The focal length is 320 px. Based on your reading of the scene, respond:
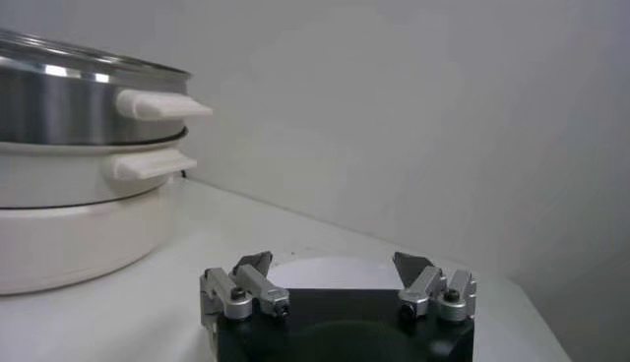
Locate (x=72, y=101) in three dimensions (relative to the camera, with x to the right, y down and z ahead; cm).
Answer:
(-20.0, -6.6, 26.0)

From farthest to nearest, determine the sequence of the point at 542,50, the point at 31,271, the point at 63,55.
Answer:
the point at 542,50
the point at 31,271
the point at 63,55

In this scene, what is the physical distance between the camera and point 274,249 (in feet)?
1.58

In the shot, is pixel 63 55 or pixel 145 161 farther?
pixel 145 161

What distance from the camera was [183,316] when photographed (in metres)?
0.32

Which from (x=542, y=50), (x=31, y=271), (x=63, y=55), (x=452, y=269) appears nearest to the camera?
(x=63, y=55)

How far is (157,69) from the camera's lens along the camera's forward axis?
1.024 ft

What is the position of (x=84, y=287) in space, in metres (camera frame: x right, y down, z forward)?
(-0.239, 0.107, 0.325)

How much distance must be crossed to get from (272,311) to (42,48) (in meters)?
0.26

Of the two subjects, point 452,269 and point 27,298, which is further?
point 452,269

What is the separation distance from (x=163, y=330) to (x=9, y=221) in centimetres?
15.6

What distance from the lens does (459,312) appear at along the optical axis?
0.15m

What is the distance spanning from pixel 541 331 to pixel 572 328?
0.19m

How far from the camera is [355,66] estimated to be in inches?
21.27

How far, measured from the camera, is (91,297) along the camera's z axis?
12.39 inches

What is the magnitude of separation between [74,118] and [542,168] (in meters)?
0.60

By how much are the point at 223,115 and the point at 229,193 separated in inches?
6.07

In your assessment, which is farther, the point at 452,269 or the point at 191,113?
the point at 452,269

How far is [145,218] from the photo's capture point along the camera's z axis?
0.36m

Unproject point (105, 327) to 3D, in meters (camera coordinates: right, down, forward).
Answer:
(-0.191, 0.130, 0.286)

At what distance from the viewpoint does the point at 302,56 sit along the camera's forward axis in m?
0.57

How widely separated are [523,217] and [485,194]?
0.07 m

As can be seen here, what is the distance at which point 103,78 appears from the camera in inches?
10.66
